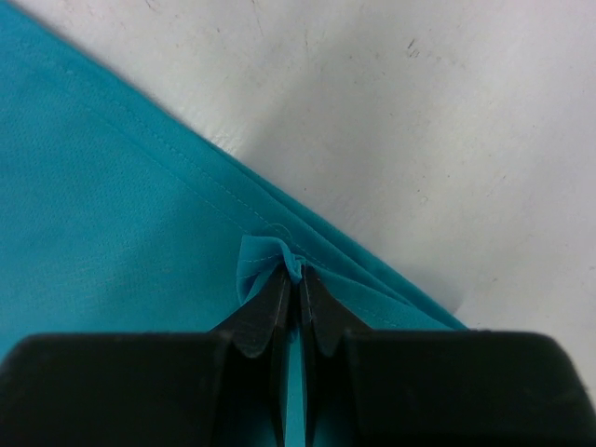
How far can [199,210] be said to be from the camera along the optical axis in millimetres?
138

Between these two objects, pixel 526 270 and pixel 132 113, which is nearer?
pixel 132 113

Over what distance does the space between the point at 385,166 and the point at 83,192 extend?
0.114 metres

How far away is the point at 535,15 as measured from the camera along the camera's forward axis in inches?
5.65

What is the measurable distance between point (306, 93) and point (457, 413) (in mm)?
129

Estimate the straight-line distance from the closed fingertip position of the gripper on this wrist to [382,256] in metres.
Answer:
0.041

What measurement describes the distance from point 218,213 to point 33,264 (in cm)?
6.9

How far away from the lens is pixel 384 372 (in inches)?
1.21

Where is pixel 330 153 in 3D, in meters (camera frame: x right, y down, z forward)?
(0.014, -0.028, 0.146)

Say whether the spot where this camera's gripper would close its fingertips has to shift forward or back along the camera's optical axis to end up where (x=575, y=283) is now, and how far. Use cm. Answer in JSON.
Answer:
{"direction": "forward", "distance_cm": 2.3}

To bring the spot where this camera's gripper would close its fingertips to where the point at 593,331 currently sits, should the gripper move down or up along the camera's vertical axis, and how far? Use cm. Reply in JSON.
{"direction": "down", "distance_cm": 3.5}

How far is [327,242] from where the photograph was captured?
0.484 ft

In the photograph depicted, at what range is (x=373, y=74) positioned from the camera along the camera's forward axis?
14.2 centimetres

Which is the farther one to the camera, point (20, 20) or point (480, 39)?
point (480, 39)

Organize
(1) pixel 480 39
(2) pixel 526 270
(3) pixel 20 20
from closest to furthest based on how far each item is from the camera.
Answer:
(3) pixel 20 20 → (1) pixel 480 39 → (2) pixel 526 270

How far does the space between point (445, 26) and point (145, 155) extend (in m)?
0.124

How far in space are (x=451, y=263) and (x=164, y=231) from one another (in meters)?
0.122

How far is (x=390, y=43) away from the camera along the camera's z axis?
140mm

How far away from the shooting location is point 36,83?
0.398ft

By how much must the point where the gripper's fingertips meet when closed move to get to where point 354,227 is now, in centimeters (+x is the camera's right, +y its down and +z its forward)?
(2.7, -1.6, 0.5)

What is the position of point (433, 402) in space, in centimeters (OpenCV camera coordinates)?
(1.1, 1.5, 2.9)

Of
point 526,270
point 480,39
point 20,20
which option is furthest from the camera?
point 526,270

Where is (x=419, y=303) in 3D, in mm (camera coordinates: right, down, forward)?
(55, 36, 162)

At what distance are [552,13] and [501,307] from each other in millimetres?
126

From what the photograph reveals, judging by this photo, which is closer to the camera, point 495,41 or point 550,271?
point 495,41

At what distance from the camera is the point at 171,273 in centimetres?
13.8

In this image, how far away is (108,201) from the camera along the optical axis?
0.130 metres
